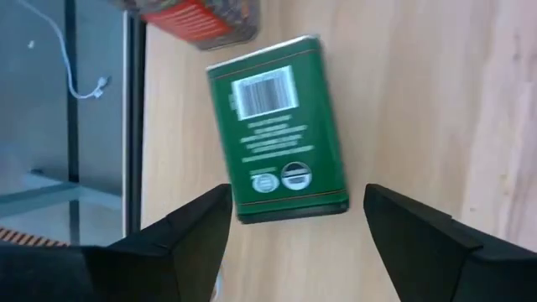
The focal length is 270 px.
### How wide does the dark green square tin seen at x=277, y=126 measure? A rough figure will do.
6 cm

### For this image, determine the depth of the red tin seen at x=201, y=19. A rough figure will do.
12 cm

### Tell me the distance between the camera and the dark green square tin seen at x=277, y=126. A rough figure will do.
13 cm

